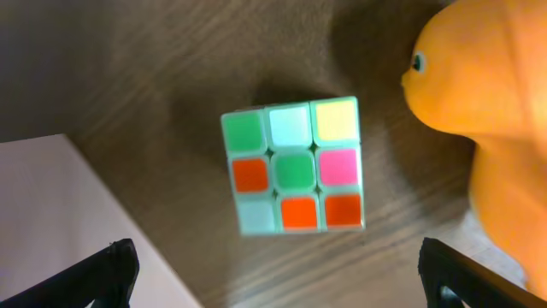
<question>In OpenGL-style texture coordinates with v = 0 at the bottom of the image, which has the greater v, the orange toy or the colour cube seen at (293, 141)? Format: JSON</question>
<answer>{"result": "the orange toy"}</answer>
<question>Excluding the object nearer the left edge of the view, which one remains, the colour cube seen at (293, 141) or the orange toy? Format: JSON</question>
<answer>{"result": "the orange toy"}</answer>
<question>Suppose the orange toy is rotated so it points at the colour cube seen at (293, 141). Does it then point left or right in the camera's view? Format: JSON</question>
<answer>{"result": "left"}</answer>
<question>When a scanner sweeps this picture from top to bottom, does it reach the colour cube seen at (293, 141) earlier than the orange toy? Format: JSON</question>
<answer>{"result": "no"}</answer>
